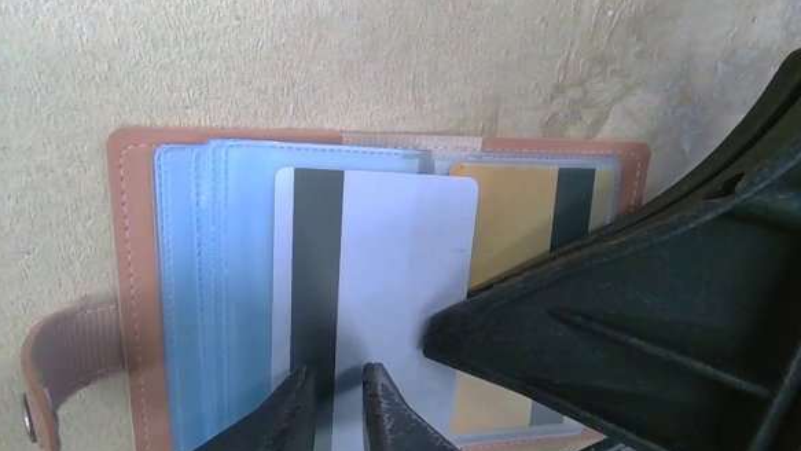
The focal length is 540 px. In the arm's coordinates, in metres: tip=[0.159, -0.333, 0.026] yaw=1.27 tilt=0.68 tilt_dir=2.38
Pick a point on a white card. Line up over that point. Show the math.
White card: at (371, 246)
Going straight down, the gripper lands at: (333, 368)
Error right in the picture ≈ 0.011 m
Error up in the picture ≈ 0.035 m
Picture right, in the arm's axes = (cos(yaw), sin(yaw)) = (cos(1.27), sin(1.27)) = (0.296, 0.955)
Picture up, in the arm's axes = (-sin(yaw), cos(yaw)) = (-0.955, 0.296)
Move = error right × picture right + error up × picture up = 0.011 × (0.296, 0.955) + 0.035 × (-0.955, 0.296) = (-0.030, 0.021) m
New position = tip + move = (0.159, -0.333) + (-0.030, 0.021) = (0.129, -0.312) m
Distance to move = √((-0.030)² + 0.021²) = 0.037 m
Already lined up (within 0.02 m)? 0.037 ≥ 0.02, so no
